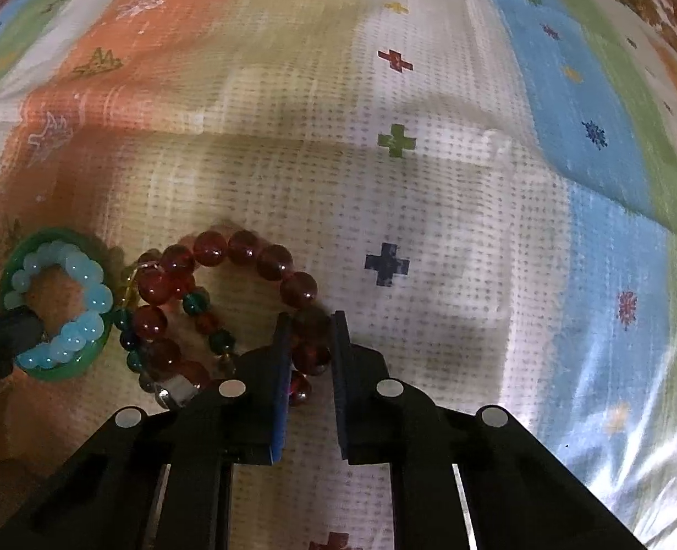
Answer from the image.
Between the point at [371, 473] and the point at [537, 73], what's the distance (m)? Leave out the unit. 0.243
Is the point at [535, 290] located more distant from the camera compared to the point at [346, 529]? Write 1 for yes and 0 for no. 1
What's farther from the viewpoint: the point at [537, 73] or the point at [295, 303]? point at [537, 73]
